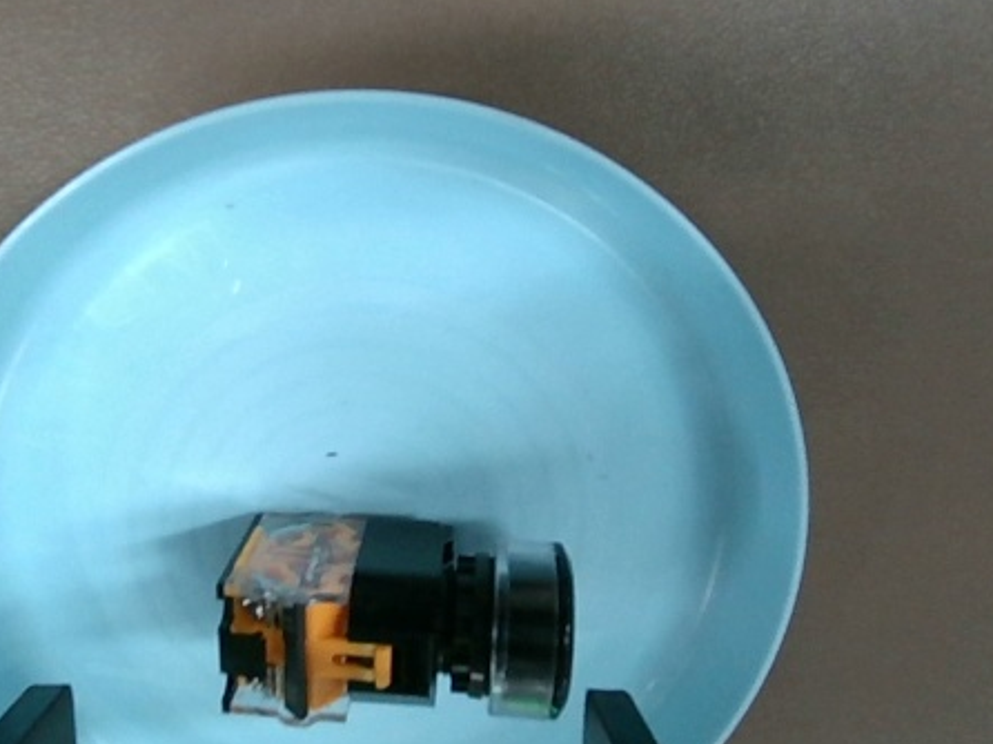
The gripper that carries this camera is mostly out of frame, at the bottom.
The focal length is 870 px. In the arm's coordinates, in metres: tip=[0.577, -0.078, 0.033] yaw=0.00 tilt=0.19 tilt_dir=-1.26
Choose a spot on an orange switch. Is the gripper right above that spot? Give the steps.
Orange switch: pixel (401, 622)
Spot straight below the gripper: (329, 727)
Error right in the picture ≈ 0.014 m
Error up in the picture ≈ 0.023 m
Picture right, in the arm's axes = (cos(yaw), sin(yaw)) = (cos(0.00), sin(0.00)) = (1.000, 0.000)
Picture up, in the arm's axes = (-sin(yaw), cos(yaw)) = (0.000, 1.000)
Move = error right × picture right + error up × picture up = 0.014 × (1.000, 0.000) + 0.023 × (0.000, 1.000) = (0.014, 0.023) m
New position = tip + move = (0.577, -0.078) + (0.014, 0.023) = (0.591, -0.055) m
Distance to move = √(0.014² + 0.023²) = 0.027 m
Lined up (within 0.02 m)? 0.027 ≥ 0.02, so no
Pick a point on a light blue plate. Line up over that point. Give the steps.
Light blue plate: pixel (332, 292)
Spot straight below the gripper: (329, 727)
Error right in the picture ≈ 0.004 m
Error up in the picture ≈ 0.080 m
Picture right, in the arm's axes = (cos(yaw), sin(yaw)) = (cos(0.00), sin(0.00)) = (1.000, 0.000)
Picture up, in the arm's axes = (-sin(yaw), cos(yaw)) = (0.000, 1.000)
Move = error right × picture right + error up × picture up = 0.004 × (1.000, 0.000) + 0.080 × (0.000, 1.000) = (0.004, 0.080) m
New position = tip + move = (0.577, -0.078) + (0.004, 0.080) = (0.581, 0.002) m
Distance to move = √(0.004² + 0.080²) = 0.080 m
Lined up already (within 0.02 m)? 0.080 ≥ 0.02, so no
